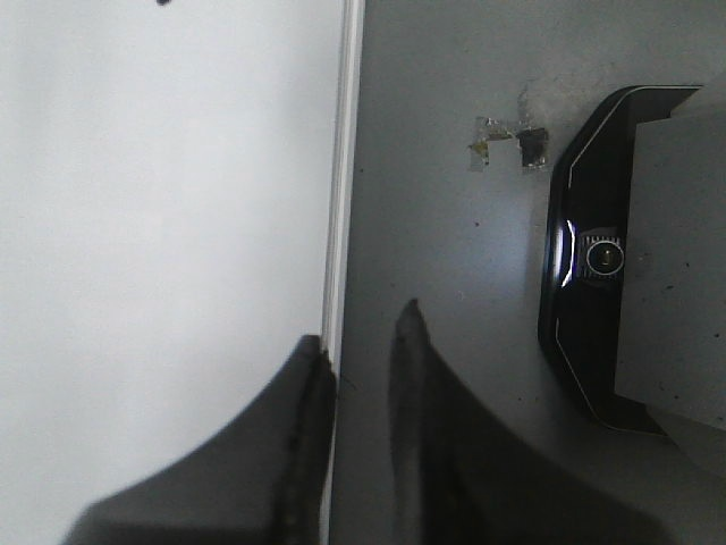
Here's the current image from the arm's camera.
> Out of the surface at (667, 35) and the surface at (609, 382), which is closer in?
surface at (609, 382)
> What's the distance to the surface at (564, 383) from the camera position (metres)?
0.950
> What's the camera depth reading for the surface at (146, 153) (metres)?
0.272
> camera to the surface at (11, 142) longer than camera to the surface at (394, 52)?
no
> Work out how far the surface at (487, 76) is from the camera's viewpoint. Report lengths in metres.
1.093
